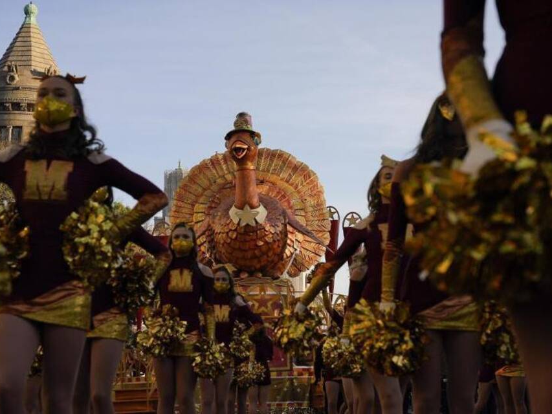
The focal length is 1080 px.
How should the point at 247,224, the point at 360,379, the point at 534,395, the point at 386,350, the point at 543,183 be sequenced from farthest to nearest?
the point at 247,224 > the point at 360,379 > the point at 386,350 > the point at 534,395 > the point at 543,183

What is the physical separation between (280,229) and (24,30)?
1301 inches

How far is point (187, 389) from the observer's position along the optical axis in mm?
10582

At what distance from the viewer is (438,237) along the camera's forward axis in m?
2.81

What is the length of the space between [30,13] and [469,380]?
2097 inches

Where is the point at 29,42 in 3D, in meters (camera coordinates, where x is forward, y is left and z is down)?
(53.03, 12.16, -8.12)

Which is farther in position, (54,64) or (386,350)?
(54,64)

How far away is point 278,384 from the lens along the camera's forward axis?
23.4 meters

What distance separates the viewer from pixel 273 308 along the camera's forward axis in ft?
79.4

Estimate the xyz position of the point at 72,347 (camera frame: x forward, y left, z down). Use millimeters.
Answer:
(5873, 1113, 765)

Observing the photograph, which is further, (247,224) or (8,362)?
(247,224)

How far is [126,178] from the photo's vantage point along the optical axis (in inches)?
255

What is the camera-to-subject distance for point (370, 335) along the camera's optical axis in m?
5.28

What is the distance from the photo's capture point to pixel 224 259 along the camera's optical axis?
975 inches

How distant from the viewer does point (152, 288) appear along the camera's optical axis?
755 centimetres

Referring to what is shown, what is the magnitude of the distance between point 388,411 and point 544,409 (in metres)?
4.66

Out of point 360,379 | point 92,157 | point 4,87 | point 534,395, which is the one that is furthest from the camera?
point 4,87

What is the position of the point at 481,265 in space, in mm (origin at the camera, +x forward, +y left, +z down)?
(2886, -551, 157)

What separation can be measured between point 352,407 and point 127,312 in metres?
7.22

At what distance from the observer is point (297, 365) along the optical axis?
79.8 ft

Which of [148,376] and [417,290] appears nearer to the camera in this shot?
[417,290]

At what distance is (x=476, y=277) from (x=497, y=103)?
0.77m

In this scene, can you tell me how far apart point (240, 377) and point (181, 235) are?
6.94 m
